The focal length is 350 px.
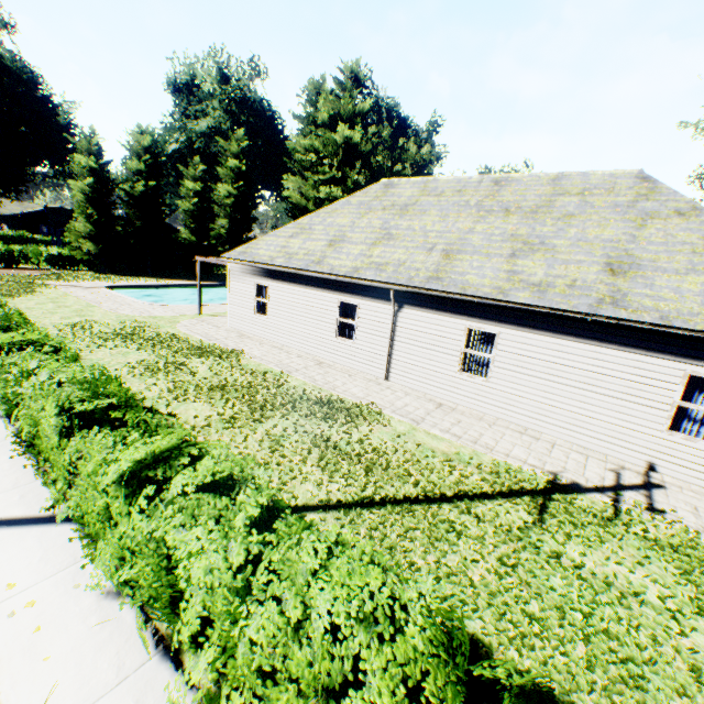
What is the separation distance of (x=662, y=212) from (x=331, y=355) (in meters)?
11.2

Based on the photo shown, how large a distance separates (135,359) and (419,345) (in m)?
9.69

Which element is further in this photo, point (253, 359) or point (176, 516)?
point (253, 359)

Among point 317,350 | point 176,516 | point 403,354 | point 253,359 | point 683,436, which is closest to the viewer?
point 176,516

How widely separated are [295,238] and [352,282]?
5.15 metres

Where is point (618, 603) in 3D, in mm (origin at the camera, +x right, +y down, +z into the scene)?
(3665, 3453, 4836)

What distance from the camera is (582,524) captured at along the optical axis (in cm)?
632

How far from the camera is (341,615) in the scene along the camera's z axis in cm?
253

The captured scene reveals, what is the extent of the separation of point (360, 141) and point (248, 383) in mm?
38772

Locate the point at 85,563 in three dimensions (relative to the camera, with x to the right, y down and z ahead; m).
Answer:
(-3.35, 2.66, 4.42)

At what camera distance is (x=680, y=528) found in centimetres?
648

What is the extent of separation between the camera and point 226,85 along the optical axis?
43.5 meters

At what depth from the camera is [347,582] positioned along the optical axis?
9.09 feet

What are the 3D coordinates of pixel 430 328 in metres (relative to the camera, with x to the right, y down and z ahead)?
(2.53, -0.76, 11.34)

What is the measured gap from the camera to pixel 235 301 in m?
17.4

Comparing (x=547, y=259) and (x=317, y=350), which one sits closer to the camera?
(x=547, y=259)

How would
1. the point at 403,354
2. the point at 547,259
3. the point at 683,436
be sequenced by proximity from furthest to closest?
1. the point at 403,354
2. the point at 547,259
3. the point at 683,436

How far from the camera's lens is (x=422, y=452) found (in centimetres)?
811

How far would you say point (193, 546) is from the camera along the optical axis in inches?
121

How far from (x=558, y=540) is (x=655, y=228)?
354 inches

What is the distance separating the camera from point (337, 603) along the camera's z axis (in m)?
2.58

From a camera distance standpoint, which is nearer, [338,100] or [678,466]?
[678,466]

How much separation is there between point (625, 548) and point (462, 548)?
2.87 m
